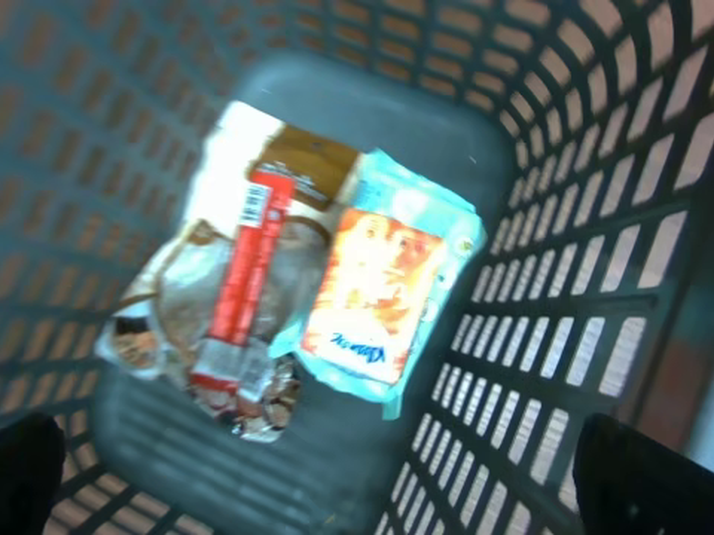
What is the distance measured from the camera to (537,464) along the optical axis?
183mm

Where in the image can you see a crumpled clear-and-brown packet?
[168,297]

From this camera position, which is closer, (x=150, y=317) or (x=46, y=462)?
(x=46, y=462)

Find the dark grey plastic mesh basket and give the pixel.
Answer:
(577, 223)

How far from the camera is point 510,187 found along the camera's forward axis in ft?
1.20

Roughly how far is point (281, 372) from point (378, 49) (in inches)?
9.38

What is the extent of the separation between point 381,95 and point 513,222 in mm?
144

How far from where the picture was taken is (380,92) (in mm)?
382

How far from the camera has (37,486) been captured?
8.1cm

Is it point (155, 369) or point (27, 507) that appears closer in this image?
point (27, 507)

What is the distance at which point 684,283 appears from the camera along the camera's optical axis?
0.15 meters

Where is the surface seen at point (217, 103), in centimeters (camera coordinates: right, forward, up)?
(-10.7, 36.2, 12.6)

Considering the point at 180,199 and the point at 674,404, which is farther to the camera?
the point at 180,199

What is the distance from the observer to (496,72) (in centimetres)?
32.5

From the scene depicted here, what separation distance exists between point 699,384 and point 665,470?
0.220 ft

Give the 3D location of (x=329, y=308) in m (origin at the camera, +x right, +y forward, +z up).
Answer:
(-0.014, 0.240, -0.020)

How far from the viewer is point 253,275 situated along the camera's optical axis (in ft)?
1.10

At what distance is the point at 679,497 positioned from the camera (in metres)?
0.07

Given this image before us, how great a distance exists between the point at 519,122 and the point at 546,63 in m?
0.06

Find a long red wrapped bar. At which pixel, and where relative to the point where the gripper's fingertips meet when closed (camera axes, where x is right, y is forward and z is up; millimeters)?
[243, 275], offset (-71, 241, 28)
